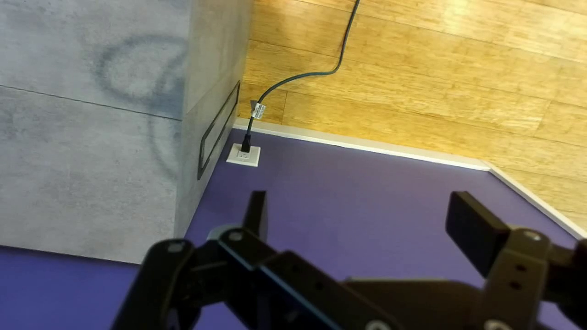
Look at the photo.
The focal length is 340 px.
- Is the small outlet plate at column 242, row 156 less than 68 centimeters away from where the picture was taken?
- nope
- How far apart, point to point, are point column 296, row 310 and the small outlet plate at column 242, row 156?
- Roughly 81.3 centimeters.
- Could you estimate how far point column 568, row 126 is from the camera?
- It's roughly 124.1 centimeters from the lens.
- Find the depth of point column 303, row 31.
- I'd estimate 104.1 centimeters.
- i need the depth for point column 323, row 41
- It's 105.8 centimeters away.
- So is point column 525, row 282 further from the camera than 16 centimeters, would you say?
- nope
